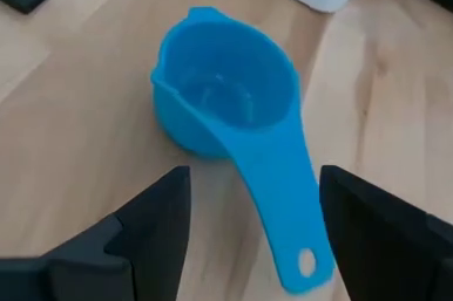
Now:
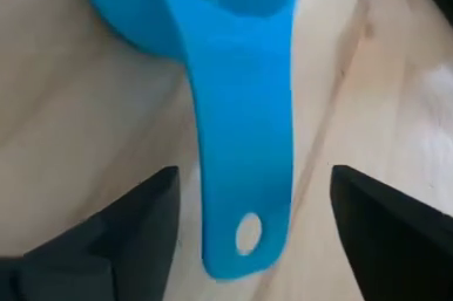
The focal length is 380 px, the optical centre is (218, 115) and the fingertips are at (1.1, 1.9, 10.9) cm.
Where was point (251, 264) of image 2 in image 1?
[315, 281]
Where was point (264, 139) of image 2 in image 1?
[298, 200]
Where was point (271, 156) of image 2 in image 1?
[307, 209]
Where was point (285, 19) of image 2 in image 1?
[294, 117]
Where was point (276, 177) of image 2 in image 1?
[314, 221]
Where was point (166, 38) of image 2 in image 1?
[220, 153]
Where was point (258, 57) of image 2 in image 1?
[281, 150]
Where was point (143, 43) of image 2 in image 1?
[204, 153]
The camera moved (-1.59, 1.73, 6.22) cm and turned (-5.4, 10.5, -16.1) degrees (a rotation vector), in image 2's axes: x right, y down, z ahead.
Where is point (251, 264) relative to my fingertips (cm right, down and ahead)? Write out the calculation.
Same point in image 1: (315, 281)
Lens distortion: small
With the camera's turn undone = (315, 281) rotated by (5.4, -10.5, 16.1) degrees = (200, 247)
Shift in x = 200 - 251 = -51 px
Pixels from centre = 200 - 218 = -18 px
Depth = (focal length · move right - pixels from centre · move ahead) / shift = (380 · (-1.59) - (-18) · 6.22) / (-51) = (-604.2 - (-111.96)) / (-51) = -492.24 / (-51) = 9.7 cm
Right of the camera = (x - centre x) · depth / focal length = (251 - 218) · 9.7 / 380 = 0.8 cm
Down from the camera = (y - centre y) · depth / focal length = (264 - 115) · 9.7 / 380 = 3.8 cm
From the fingertips = (right, down, depth) - fingertips = (0.8, 3.8, 9.7) - (1.1, 1.9, 10.9) = (-0.3, 1.9, -1.2) cm
Is that point where the fingertips would close? maybe
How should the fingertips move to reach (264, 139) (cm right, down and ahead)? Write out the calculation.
Same point in image 1: (298, 200)
Lens distortion: small
With the camera's turn undone = (298, 200) rotated by (5.4, -10.5, 16.1) degrees = (207, 171)
Shift in x = 207 - 264 = -57 px
Pixels from centre = 207 - 218 = -11 px
Depth = (focal length · move right - pixels from centre · move ahead) / shift = (380 · (-1.59) - (-11) · 6.22) / (-57) = (-604.2 - (-68.42)) / (-57) = -535.78 / (-57) = 9.4 cm
Right of the camera = (x - centre x) · depth / focal length = (264 - 218) · 9.4 / 380 = 1.1 cm
Down from the camera = (y - centre y) · depth / focal length = (139 - 115) · 9.4 / 380 = 0.6 cm
From the fingertips = (right, down, depth) - fingertips = (1.1, 0.6, 9.4) - (1.1, 1.9, 10.9) = (0.0, -1.3, -1.5) cm
Is that point where the fingertips would close? maybe
